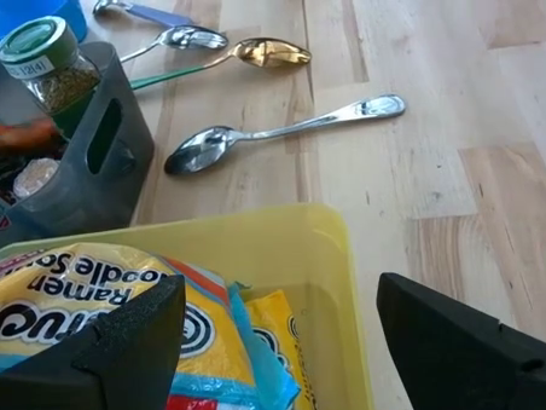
The green-lidded jar measures 3.9 centimeters across.
The longest visible dimension of the green-lidded jar is 6.0 centimeters.
Judging by eye, the gold spoon at (263, 52) is 33.0 centimeters from the camera.
